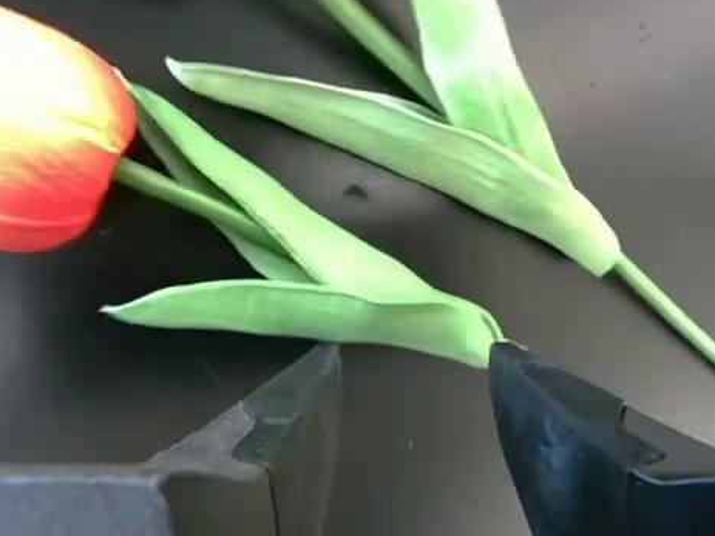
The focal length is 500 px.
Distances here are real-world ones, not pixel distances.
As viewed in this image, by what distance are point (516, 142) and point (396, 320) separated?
0.160 ft

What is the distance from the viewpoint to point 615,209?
0.441ft

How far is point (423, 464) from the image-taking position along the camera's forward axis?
13.6 centimetres

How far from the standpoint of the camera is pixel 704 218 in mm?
145

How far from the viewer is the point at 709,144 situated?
138 mm

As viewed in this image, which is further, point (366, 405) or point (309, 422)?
point (366, 405)

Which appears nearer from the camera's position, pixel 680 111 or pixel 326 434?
pixel 326 434

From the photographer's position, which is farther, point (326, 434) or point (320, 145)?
point (320, 145)

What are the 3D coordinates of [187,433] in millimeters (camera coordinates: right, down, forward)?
(-39, 38, 114)

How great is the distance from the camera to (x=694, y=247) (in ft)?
0.48

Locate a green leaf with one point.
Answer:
(321, 308)

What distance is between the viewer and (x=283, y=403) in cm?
7.4

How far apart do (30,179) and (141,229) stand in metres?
0.03

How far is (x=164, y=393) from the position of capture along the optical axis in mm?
111

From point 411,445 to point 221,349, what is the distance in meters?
0.06

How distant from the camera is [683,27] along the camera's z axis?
127 millimetres

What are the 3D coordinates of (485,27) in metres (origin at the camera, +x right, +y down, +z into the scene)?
(0.027, -0.051, 0.106)

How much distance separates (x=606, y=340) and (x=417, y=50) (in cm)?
9.8
